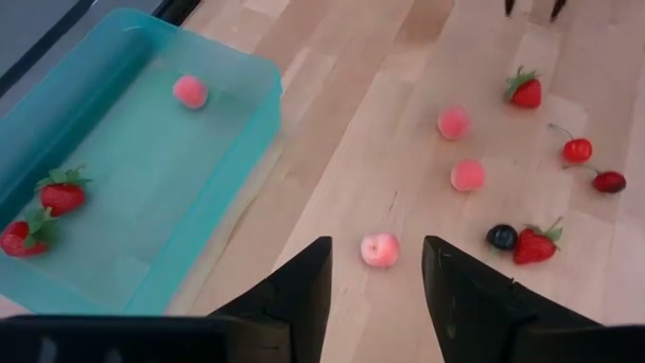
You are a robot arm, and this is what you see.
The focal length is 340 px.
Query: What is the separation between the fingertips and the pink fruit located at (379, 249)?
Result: Around 0.187m, I'd say.
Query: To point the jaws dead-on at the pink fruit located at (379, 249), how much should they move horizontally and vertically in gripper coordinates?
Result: It's 0.020m to the right and 0.089m down.
